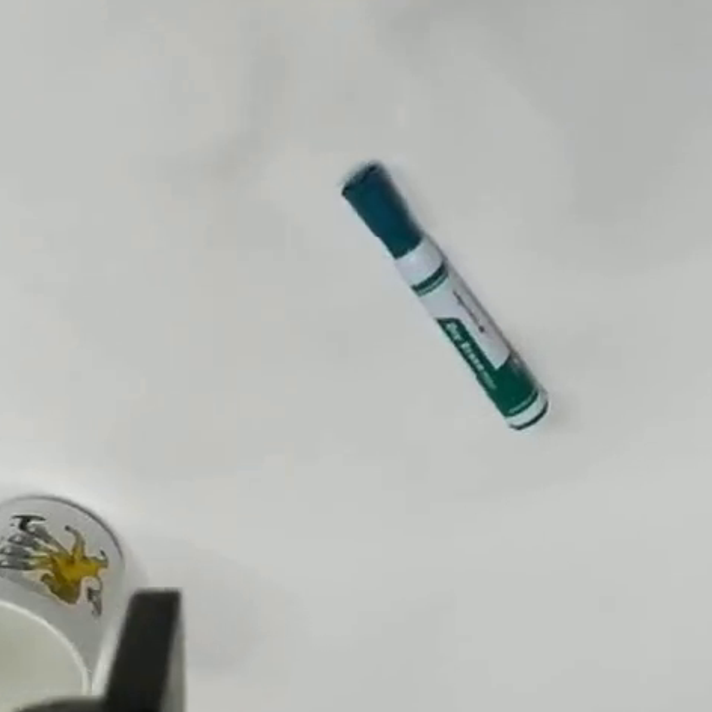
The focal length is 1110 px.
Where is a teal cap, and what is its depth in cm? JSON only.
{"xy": [371, 195], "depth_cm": 44.2}
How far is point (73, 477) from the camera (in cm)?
57.5
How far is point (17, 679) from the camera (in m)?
0.574
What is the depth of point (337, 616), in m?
0.607
